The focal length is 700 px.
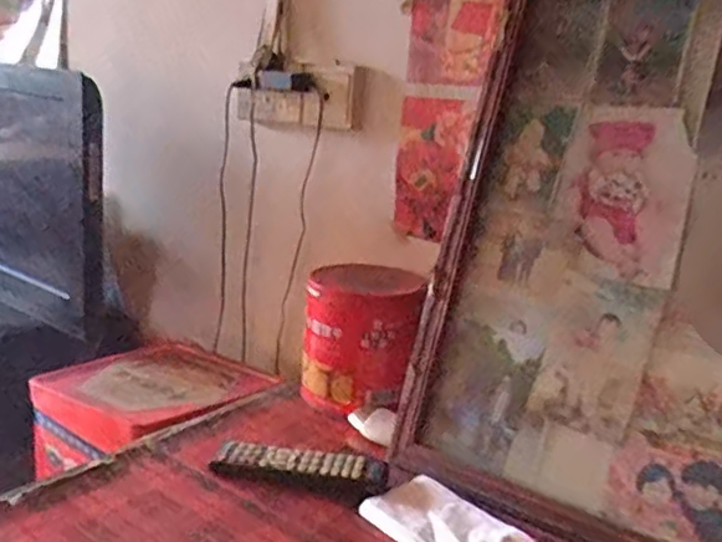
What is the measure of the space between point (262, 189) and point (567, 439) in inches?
23.30

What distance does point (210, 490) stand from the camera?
681 mm

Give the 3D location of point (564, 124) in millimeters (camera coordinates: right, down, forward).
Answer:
(215, -154, 745)

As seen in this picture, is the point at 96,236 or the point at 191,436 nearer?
the point at 191,436

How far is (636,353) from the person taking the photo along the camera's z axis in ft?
2.207

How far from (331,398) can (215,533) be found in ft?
0.929

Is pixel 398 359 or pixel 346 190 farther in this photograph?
pixel 346 190

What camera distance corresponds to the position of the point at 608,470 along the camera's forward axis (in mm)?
668

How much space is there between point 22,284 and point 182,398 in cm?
43.9

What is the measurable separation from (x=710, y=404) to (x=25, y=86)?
3.297 feet

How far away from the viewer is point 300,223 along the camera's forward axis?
41.51 inches

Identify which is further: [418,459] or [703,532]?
[418,459]

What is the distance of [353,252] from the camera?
1019 mm

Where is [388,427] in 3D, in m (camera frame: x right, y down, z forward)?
(0.032, 0.181, 0.811)

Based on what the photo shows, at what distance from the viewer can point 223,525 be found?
0.631 m

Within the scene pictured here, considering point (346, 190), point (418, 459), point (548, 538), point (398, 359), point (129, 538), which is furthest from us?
point (346, 190)

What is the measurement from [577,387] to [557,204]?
0.620ft

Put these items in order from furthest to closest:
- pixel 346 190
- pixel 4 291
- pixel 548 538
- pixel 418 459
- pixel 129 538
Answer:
pixel 4 291
pixel 346 190
pixel 418 459
pixel 548 538
pixel 129 538

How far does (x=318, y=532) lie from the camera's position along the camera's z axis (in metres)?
0.634

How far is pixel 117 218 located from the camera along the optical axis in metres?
1.314

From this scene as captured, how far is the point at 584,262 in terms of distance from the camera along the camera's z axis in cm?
71.2

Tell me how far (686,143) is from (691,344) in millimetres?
194

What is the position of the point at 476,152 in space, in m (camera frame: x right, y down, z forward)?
(0.127, -0.130, 0.771)
